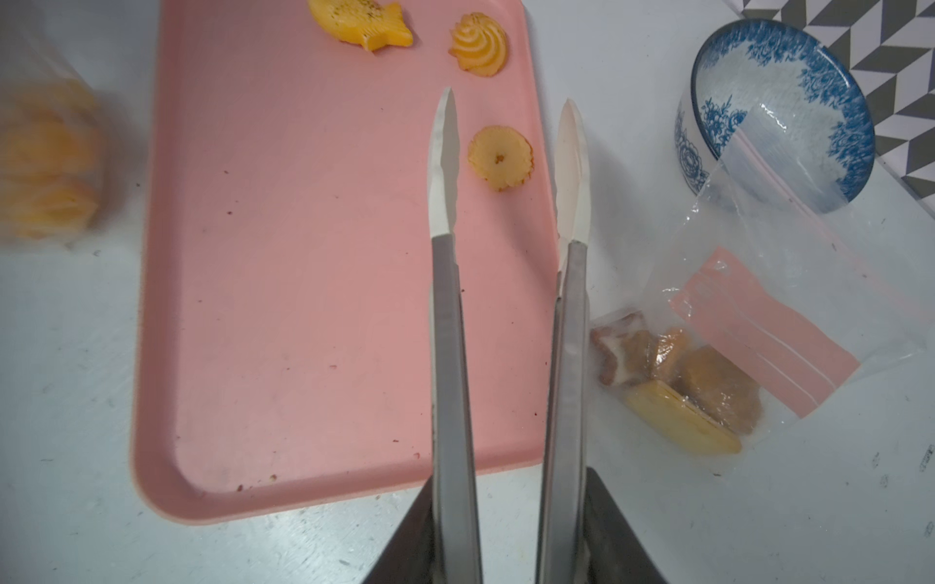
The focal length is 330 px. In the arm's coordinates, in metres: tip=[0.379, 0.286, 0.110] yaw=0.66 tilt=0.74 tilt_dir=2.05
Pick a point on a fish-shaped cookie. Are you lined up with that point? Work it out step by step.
Fish-shaped cookie: pixel (359, 22)
Spot straight below the gripper: (466, 446)
Offset right in the picture: about -0.079 m
Offset up in the picture: about 0.242 m
Picture right, in the arm's axes = (cos(yaw), sin(yaw)) = (cos(0.66), sin(0.66)) = (0.790, 0.613)
Picture up, in the arm's axes = (-sin(yaw), cos(yaw)) = (-0.613, 0.790)
Move = offset right * picture right + offset up * picture up = -0.079 * (0.790, 0.613) + 0.242 * (-0.613, 0.790) = (-0.211, 0.143) m
New position = tip + move = (0.379, 0.286) + (-0.211, 0.143) = (0.168, 0.429) m
Distance to move = sqrt((-0.211)^2 + 0.143^2) = 0.255 m
Lined up (within 0.02 m)? 0.255 >= 0.02, so no
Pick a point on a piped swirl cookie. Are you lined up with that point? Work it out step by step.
Piped swirl cookie: pixel (477, 44)
Spot straight below the gripper: (466, 446)
Offset right in the picture: about -0.001 m
Offset up in the picture: about 0.243 m
Picture right, in the arm's axes = (cos(yaw), sin(yaw)) = (cos(0.66), sin(0.66)) = (0.790, 0.613)
Picture up, in the arm's axes = (-sin(yaw), cos(yaw)) = (-0.613, 0.790)
Move = offset right * picture right + offset up * picture up = -0.001 * (0.790, 0.613) + 0.243 * (-0.613, 0.790) = (-0.150, 0.191) m
New position = tip + move = (0.379, 0.286) + (-0.150, 0.191) = (0.229, 0.477) m
Distance to move = sqrt((-0.150)^2 + 0.191^2) = 0.243 m
Lined up (within 0.02 m)? 0.243 >= 0.02, so no
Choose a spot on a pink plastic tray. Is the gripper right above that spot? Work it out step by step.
Pink plastic tray: pixel (305, 314)
Spot straight below the gripper: (466, 446)
Offset right in the picture: about -0.092 m
Offset up in the picture: about 0.065 m
Picture right, in the arm's axes = (cos(yaw), sin(yaw)) = (cos(0.66), sin(0.66)) = (0.790, 0.613)
Picture up, in the arm's axes = (-sin(yaw), cos(yaw)) = (-0.613, 0.790)
Move = offset right * picture right + offset up * picture up = -0.092 * (0.790, 0.613) + 0.065 * (-0.613, 0.790) = (-0.113, -0.005) m
New position = tip + move = (0.379, 0.286) + (-0.113, -0.005) = (0.266, 0.281) m
Distance to move = sqrt((-0.113)^2 + (-0.005)^2) = 0.113 m
Lined up (within 0.02 m)? 0.113 >= 0.02, so no
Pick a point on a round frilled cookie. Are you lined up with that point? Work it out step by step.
Round frilled cookie: pixel (499, 157)
Spot straight below the gripper: (466, 446)
Offset right in the picture: about 0.017 m
Offset up in the picture: about 0.168 m
Picture right, in the arm's axes = (cos(yaw), sin(yaw)) = (cos(0.66), sin(0.66)) = (0.790, 0.613)
Picture up, in the arm's axes = (-sin(yaw), cos(yaw)) = (-0.613, 0.790)
Move = offset right * picture right + offset up * picture up = 0.017 * (0.790, 0.613) + 0.168 * (-0.613, 0.790) = (-0.090, 0.143) m
New position = tip + move = (0.379, 0.286) + (-0.090, 0.143) = (0.289, 0.429) m
Distance to move = sqrt((-0.090)^2 + 0.143^2) = 0.169 m
Lined up (within 0.02 m)? 0.169 >= 0.02, so no
